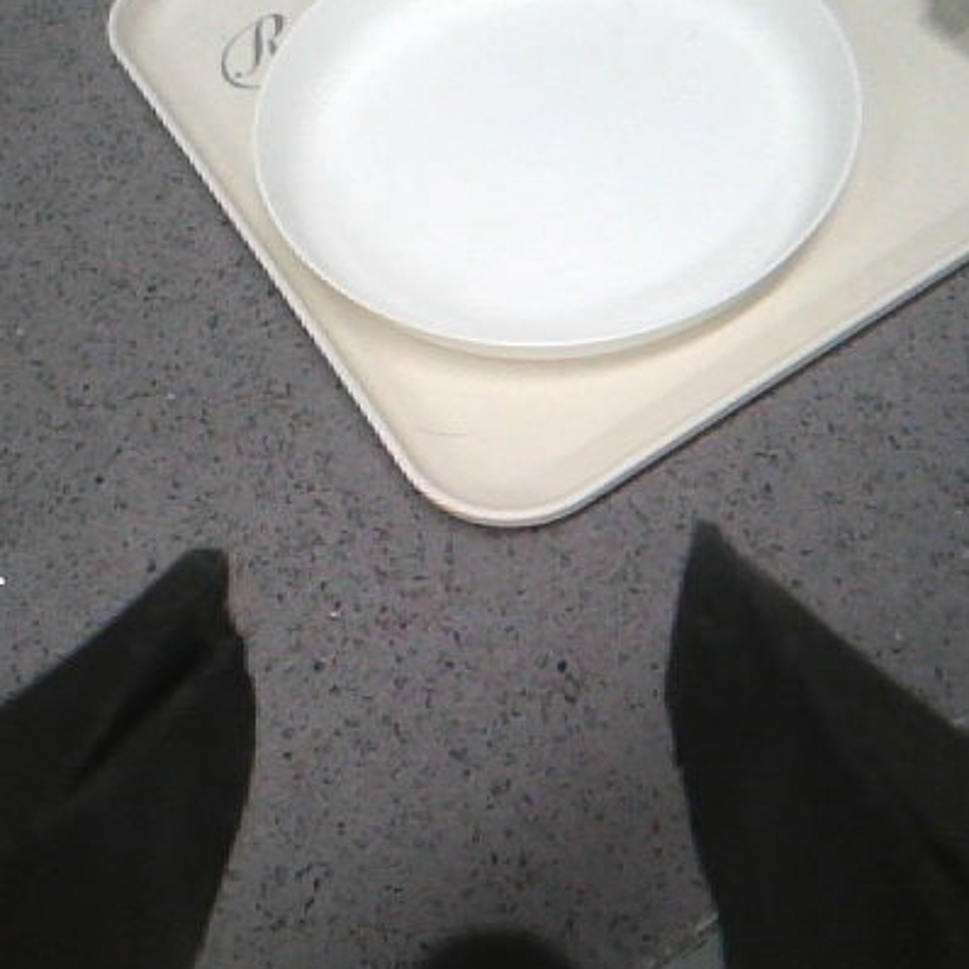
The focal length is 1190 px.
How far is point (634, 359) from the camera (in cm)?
33.2
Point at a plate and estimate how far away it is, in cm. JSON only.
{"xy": [556, 125], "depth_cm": 38.1}
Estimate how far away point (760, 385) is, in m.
0.316
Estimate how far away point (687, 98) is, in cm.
38.0
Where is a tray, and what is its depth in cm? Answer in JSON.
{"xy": [507, 441], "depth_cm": 32.2}
